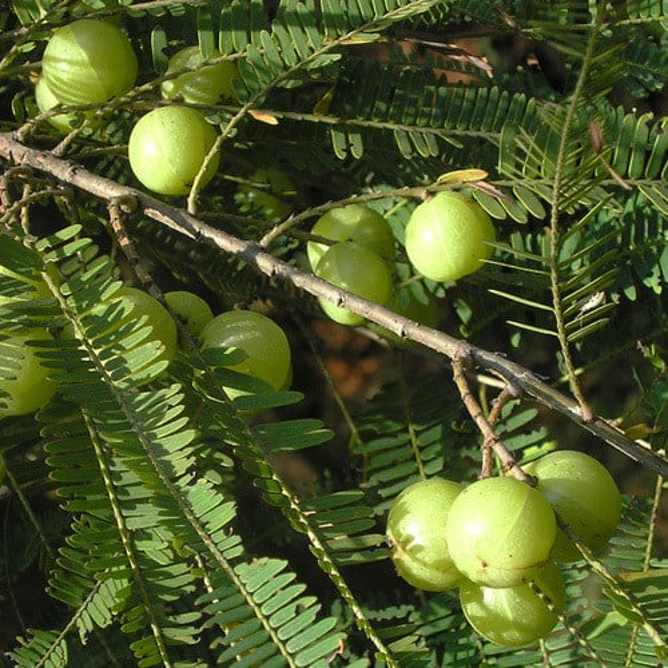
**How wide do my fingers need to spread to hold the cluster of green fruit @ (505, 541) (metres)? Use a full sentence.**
From the image, the width of the cluster of green fruit @ (505, 541) is estimated at 0.063 m.

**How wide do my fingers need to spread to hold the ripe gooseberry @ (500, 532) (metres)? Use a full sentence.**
From the image, the width of the ripe gooseberry @ (500, 532) is estimated at 0.028 m.

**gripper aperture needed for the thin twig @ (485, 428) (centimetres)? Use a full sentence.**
From the image, the width of the thin twig @ (485, 428) is estimated at 0.3 cm.

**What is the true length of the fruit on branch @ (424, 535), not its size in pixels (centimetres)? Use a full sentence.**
The longest visible dimension of the fruit on branch @ (424, 535) is 3.0 cm.

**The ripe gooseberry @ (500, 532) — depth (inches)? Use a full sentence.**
Measured from the camera, the ripe gooseberry @ (500, 532) is 13.9 in away.

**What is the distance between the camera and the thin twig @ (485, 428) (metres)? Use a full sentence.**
Measured from the camera, the thin twig @ (485, 428) is 0.375 m away.

